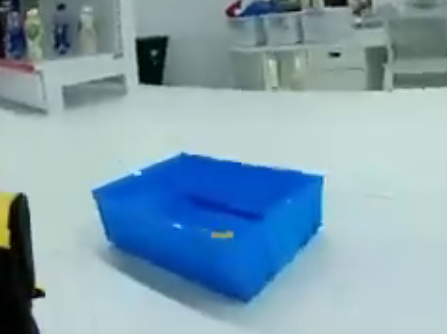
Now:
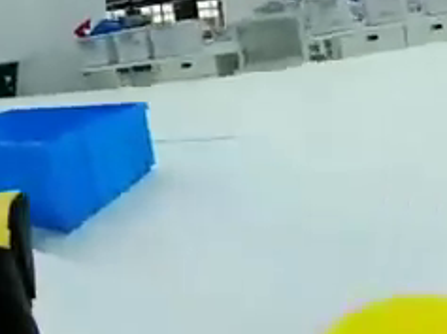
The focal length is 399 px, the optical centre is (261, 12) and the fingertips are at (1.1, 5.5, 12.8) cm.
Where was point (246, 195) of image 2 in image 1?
[399, 276]
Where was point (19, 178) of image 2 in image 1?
[199, 245]
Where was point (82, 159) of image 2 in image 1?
[260, 231]
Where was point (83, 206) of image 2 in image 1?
[259, 273]
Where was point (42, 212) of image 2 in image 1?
[219, 278]
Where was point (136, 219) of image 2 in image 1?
[303, 288]
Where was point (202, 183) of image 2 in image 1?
[360, 251]
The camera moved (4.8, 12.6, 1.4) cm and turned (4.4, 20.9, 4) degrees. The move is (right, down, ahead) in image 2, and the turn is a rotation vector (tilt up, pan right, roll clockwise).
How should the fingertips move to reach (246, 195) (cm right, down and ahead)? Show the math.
Match in image 1: (399, 276)
Lens distortion: too large to triangulate
Estimated depth ≈ 30.6 cm
Right of the camera ≈ -1.3 cm
Down from the camera ≈ 15.2 cm
From the fingertips = (right, down, depth) - fingertips = (-1.3, 15.2, 30.6) - (1.1, 5.5, 12.8) = (-2.4, 9.7, 17.8) cm
Between the fingers? no
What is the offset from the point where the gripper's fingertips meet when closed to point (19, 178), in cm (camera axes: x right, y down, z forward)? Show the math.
Match in image 1: (199, 245)
Lens distortion: too large to triangulate
Estimated depth ≈ 25.5 cm
Right of the camera ≈ -19.3 cm
Down from the camera ≈ 13.2 cm
From the fingertips = (right, down, depth) - fingertips = (-19.3, 13.2, 25.5) - (1.1, 5.5, 12.8) = (-20.4, 7.7, 12.7) cm
Between the fingers? no
